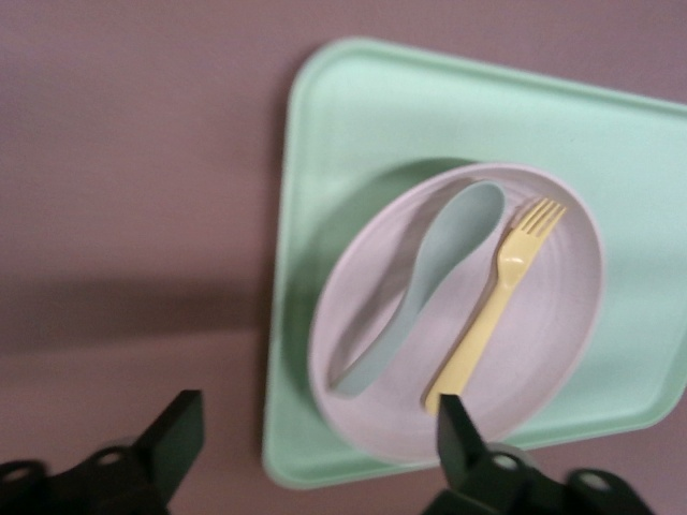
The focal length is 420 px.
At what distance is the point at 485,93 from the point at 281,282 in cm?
14.8

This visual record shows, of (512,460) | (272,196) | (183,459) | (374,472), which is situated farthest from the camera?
(374,472)

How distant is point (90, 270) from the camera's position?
0.197 metres

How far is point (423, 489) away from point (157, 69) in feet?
1.099

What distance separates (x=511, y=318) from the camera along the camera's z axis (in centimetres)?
27.6

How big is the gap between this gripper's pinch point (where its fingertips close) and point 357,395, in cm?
8.5

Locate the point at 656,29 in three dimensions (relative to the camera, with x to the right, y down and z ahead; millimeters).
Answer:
(182, -137, 243)

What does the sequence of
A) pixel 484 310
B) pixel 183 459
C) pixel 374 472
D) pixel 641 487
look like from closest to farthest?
pixel 183 459 → pixel 484 310 → pixel 374 472 → pixel 641 487

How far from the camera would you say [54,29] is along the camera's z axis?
0.162m

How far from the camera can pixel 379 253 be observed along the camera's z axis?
8.67 inches

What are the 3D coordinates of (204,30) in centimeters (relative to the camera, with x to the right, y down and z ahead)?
(-6.1, -9.9, 17.7)

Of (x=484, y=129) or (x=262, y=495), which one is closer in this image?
(x=484, y=129)

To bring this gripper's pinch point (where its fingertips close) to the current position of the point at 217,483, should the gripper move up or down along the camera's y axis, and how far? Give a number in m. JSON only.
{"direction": "down", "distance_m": 0.079}

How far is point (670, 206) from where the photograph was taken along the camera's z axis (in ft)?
0.963

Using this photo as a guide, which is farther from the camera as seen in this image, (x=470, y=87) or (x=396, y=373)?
(x=396, y=373)

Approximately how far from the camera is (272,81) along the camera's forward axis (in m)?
0.192

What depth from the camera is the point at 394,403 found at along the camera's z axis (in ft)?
0.856

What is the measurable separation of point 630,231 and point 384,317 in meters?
0.194

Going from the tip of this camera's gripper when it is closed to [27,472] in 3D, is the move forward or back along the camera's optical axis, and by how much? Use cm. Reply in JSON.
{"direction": "back", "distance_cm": 6.5}

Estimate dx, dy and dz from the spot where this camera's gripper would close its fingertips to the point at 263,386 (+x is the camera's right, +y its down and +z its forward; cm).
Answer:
(-3.9, 1.2, 8.4)

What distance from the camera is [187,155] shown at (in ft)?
0.630

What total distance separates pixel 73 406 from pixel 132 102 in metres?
0.158

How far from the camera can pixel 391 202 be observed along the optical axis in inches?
8.15

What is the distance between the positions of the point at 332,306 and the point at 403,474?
0.579 feet

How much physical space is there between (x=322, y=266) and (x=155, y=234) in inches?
3.34

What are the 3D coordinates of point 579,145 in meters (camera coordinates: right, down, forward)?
(0.142, -0.071, 0.253)

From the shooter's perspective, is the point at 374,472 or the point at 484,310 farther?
the point at 374,472
